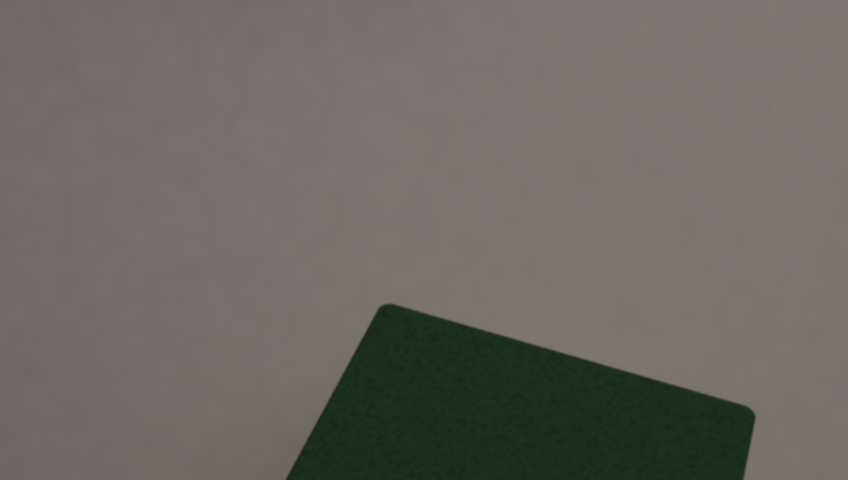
<question>How far away does the spot at pixel (834, 323) sit from the point where this was shot, in cm? Digits only.</question>
<answer>32</answer>
<question>Which of the spot at pixel (658, 290) and the spot at pixel (108, 66) is at the front, depth-wise?</question>
<answer>spot at pixel (658, 290)</answer>
<question>Find the real distance, not the image one, between the spot at pixel (684, 439) and the spot at pixel (434, 371). Use cm. Digits only.</question>
<answer>6</answer>
<question>What's the as-the-crow-flies distance from the spot at pixel (7, 378) to the spot at pixel (740, 90), in cm? Digits only.</question>
<answer>27</answer>
